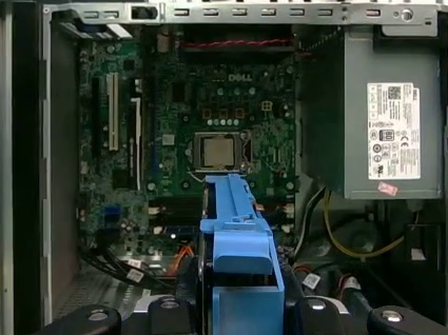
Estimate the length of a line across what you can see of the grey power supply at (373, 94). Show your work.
True size ≈ 13.5 cm
Endpoints: (373, 30), (373, 198)
Size in pixels = 198 − 30 = 168 px
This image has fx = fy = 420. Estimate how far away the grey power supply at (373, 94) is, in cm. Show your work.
Distance = focal length × true size / size in pixels = 420 × 13.5 / 168 = 33.8 cm
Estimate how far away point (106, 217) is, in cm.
46.2
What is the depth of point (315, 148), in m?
0.42
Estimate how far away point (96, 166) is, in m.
0.47
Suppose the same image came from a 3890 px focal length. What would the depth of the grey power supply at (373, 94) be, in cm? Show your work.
Distance = focal length × true size / size in pixels = 3890 × 13.5 / 168 = 312.6 cm
